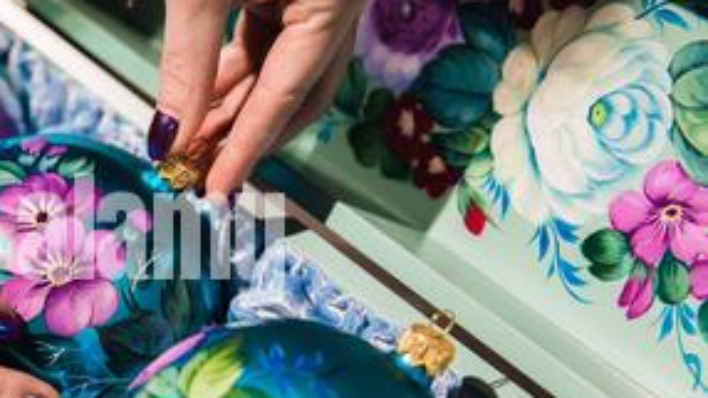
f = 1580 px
is the gold ornament cap near (429, 344) over 0.04 meters wide
Return a boolean. Answer: false
From where this photo was taken, how far away is the gold ornament cap near (429, 344), in meters? Just the number. Answer: 0.460
